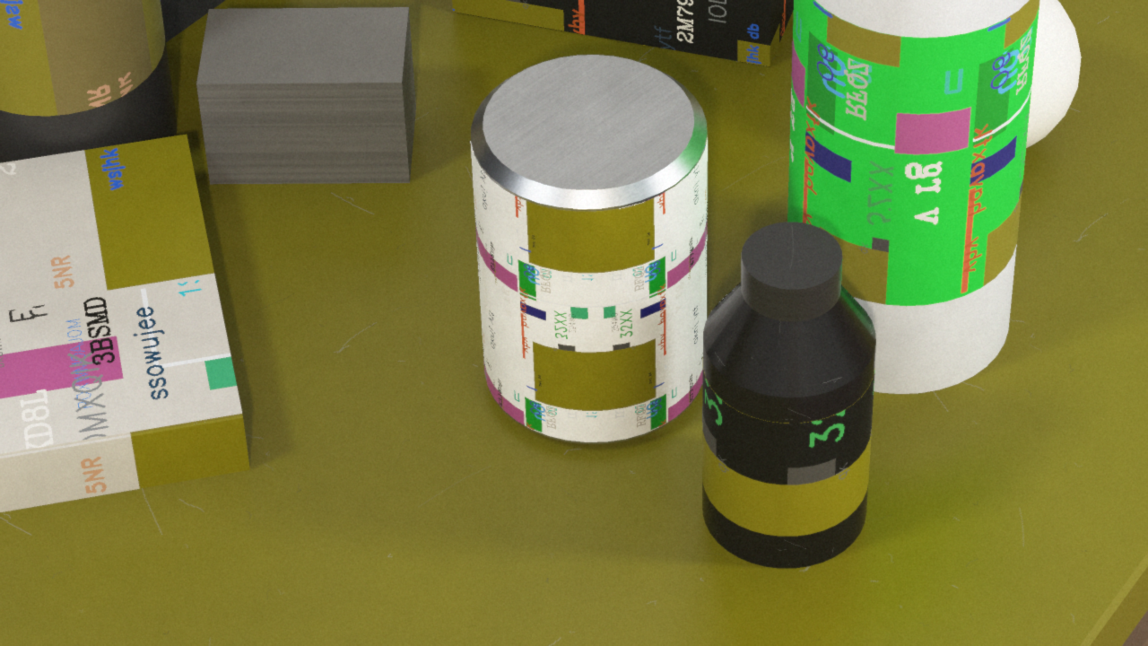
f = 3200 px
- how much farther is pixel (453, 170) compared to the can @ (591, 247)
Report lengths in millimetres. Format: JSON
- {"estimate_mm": 167}
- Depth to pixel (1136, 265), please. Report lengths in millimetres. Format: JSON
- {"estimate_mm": 1105}
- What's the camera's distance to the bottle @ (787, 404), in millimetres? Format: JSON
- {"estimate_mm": 956}
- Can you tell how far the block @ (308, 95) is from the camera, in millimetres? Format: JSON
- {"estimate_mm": 1119}
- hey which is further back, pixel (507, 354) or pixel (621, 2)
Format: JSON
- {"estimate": "pixel (621, 2)"}
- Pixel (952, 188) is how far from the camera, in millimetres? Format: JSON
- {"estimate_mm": 1001}
